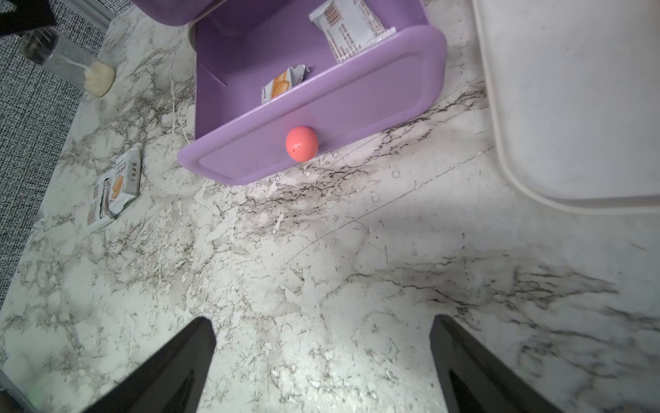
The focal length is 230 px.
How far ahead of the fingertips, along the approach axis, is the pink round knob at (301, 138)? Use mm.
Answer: 99 mm
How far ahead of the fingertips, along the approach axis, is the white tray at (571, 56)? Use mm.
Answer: 101 mm
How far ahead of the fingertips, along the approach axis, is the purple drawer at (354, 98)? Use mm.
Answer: 94 mm
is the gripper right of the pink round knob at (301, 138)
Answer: yes
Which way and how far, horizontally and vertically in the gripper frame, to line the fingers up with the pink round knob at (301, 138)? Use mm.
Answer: 15 mm to the left / 52 mm up
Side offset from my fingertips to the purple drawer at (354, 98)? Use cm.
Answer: 1.9 cm to the right
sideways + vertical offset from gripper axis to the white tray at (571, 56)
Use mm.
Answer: 152 mm to the right / 98 mm up
